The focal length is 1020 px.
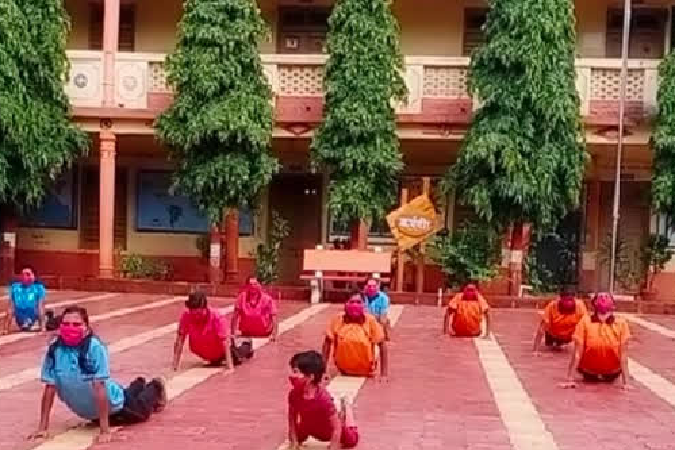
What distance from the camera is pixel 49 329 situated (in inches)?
503

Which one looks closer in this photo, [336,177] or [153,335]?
[153,335]

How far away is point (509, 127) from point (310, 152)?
4172 millimetres

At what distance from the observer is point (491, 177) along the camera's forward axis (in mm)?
18907

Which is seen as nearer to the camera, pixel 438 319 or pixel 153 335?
pixel 153 335

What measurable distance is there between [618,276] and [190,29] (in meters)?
10.0

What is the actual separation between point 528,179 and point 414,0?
6.01 metres

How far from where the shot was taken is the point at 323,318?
16.2 metres

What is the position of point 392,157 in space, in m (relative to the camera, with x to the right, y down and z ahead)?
(1.06, -1.29, 19.55)

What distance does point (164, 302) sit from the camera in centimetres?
1869

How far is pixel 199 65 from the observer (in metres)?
19.5

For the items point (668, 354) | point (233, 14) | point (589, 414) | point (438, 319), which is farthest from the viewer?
point (233, 14)

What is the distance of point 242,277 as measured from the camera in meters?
22.3

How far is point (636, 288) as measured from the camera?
20.9 metres

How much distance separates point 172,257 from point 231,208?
363 cm

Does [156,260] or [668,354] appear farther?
[156,260]

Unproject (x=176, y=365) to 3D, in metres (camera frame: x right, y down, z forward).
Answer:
(-1.61, 1.41, 10.19)

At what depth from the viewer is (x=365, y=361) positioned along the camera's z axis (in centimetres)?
992

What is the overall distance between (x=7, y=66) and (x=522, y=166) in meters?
9.48

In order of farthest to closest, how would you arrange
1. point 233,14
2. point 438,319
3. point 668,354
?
point 233,14, point 438,319, point 668,354

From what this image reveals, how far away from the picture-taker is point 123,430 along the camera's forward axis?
735cm

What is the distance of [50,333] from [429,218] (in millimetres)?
8818

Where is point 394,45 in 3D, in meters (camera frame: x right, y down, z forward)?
(1.09, -3.43, 19.59)
